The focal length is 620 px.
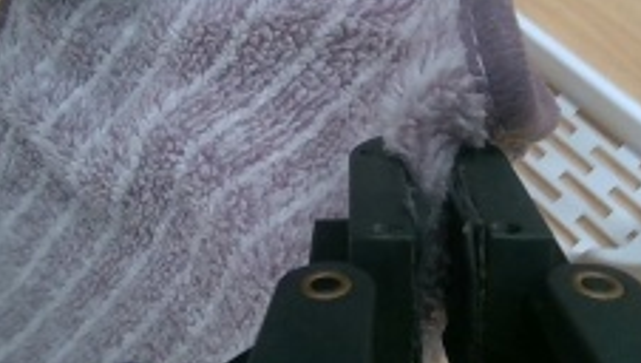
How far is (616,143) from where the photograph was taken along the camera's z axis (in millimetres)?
228

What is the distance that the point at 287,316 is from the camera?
0.063 meters

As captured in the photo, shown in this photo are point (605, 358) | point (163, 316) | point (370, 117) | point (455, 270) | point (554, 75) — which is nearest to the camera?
point (605, 358)

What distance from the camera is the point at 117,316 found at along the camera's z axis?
17.7cm

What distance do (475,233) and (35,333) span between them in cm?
16.1

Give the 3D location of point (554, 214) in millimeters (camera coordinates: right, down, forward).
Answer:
(84, 12, 215)

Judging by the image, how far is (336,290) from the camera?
0.224 ft

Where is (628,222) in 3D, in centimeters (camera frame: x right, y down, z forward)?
(10.9, 1.5, 21.1)

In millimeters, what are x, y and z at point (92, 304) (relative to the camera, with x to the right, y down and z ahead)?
(-65, 35, 183)

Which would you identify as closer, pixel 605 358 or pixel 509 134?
pixel 605 358

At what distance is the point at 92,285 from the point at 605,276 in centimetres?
15.3

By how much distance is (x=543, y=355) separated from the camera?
7.1 cm

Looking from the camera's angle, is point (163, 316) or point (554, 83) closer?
point (163, 316)

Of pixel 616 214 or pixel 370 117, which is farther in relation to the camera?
pixel 616 214

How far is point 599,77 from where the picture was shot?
234 millimetres

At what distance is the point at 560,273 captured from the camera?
68mm

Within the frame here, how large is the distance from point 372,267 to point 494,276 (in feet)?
0.047

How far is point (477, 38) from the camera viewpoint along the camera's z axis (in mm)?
93

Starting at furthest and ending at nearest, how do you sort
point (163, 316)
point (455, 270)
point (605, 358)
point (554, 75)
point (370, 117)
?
point (554, 75)
point (163, 316)
point (370, 117)
point (455, 270)
point (605, 358)

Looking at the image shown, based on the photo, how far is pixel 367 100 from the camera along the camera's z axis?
11.4 cm

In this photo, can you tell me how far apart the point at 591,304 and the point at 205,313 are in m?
0.105

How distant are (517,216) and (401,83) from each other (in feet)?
0.122

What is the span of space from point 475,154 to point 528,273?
0.94 inches
